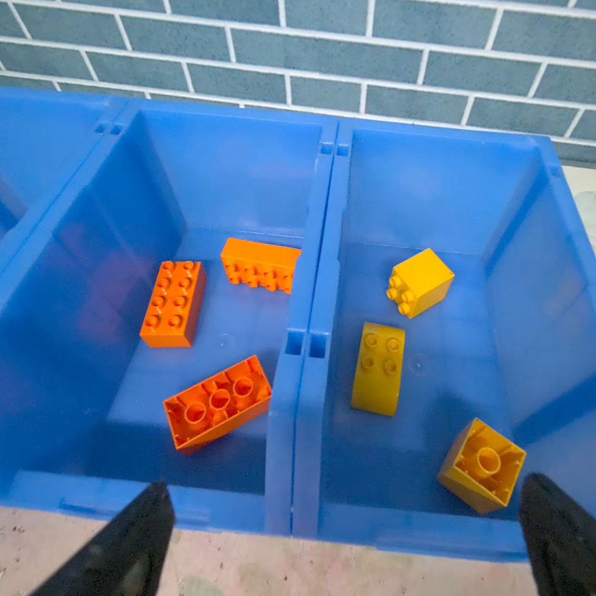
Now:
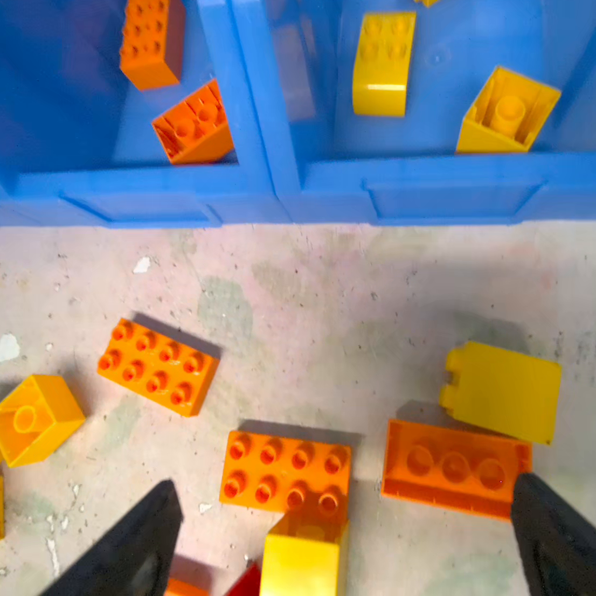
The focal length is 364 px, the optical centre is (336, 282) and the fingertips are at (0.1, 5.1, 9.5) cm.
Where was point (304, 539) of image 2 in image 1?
out of view
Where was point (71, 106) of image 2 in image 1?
[85, 378]
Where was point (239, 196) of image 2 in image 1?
[249, 516]
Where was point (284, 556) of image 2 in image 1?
out of view
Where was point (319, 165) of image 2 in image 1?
[335, 507]
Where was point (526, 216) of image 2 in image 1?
[506, 560]
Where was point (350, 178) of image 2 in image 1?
[361, 521]
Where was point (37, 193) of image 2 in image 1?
[33, 497]
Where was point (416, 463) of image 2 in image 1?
out of view
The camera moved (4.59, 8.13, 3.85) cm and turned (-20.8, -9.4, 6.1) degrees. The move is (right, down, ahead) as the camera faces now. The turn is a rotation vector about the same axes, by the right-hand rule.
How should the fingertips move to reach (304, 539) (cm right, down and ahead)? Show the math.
Match in image 1: out of view, so can't triangulate
Estimated depth ≈ 15.3 cm
Right of the camera ≈ -1.4 cm
Down from the camera ≈ 10.1 cm
From the fingertips = (right, down, depth) - fingertips = (-1.4, 10.1, 15.3) - (0.1, 5.1, 9.5) = (-1.5, 5.0, 5.8) cm
Between the fingers? no
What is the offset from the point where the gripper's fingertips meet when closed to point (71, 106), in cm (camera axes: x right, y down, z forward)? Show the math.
Match in image 1: (85, 378)
Lens distortion: small, but non-square pixels can throw off triangulation
Estimated depth ≈ 21.8 cm
Right of the camera ≈ -15.9 cm
Down from the camera ≈ -9.8 cm
From the fingertips = (right, down, depth) - fingertips = (-15.9, -9.8, 21.8) - (0.1, 5.1, 9.5) = (-16.0, -14.9, 12.3) cm
Between the fingers? no
